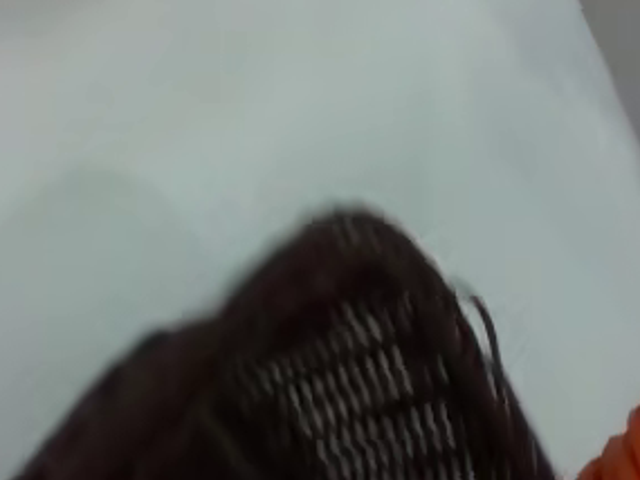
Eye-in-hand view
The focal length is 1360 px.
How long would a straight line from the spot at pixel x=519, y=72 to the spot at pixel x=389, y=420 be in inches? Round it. 10
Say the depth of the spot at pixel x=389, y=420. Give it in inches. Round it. 19
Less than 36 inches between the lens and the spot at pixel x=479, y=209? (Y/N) Y
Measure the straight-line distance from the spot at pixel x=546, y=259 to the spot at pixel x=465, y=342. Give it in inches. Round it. 8
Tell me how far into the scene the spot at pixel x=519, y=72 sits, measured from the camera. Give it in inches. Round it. 26
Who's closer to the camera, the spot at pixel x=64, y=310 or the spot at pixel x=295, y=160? spot at pixel x=64, y=310
